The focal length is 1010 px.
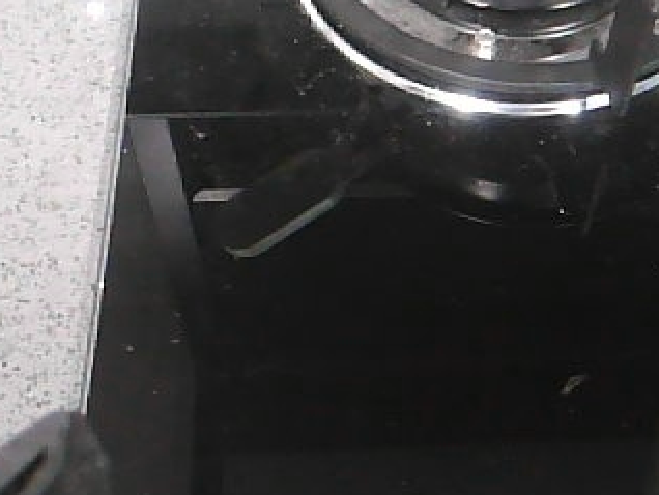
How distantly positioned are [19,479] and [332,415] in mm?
213

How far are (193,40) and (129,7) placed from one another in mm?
34

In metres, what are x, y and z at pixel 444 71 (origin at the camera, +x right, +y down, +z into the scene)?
(0.041, -0.063, 0.361)

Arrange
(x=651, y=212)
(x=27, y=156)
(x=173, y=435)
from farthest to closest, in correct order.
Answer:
(x=27, y=156)
(x=651, y=212)
(x=173, y=435)

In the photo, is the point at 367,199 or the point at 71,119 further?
the point at 71,119

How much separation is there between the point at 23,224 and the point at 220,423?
0.341ft

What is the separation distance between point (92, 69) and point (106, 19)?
1.05 inches

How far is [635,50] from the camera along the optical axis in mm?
336

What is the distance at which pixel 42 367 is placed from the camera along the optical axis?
0.32 m

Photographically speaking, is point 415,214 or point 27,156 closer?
point 415,214

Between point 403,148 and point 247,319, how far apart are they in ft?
0.28

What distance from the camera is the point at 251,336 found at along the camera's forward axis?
1.052ft

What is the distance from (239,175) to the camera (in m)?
0.36

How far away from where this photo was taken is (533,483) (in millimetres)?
289

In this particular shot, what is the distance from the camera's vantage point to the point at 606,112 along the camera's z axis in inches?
14.39

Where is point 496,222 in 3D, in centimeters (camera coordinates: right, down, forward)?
(5.6, -0.8, 34.1)

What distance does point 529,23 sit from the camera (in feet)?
1.21

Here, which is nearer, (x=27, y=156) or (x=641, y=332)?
(x=641, y=332)

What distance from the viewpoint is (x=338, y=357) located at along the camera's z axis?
1.033 feet

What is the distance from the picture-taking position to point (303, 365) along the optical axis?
0.31 metres

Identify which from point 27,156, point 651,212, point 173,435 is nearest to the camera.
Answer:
point 173,435

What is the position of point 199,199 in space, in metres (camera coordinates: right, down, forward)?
(-0.044, -0.016, 0.352)
